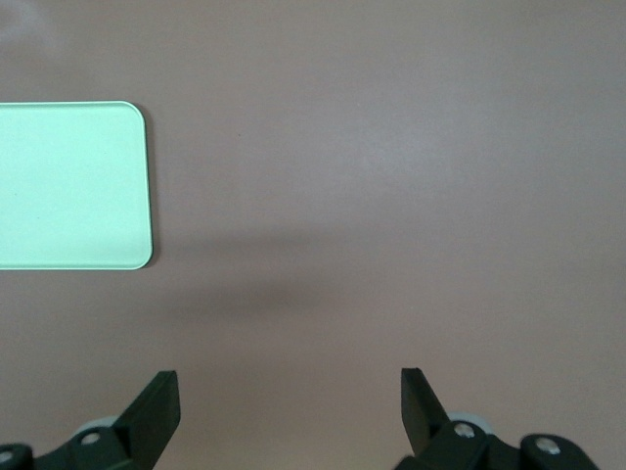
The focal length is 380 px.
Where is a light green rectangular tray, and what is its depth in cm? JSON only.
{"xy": [74, 198], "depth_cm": 60.8}
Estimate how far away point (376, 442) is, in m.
0.64
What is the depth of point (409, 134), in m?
0.58
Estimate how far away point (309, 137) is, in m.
0.58
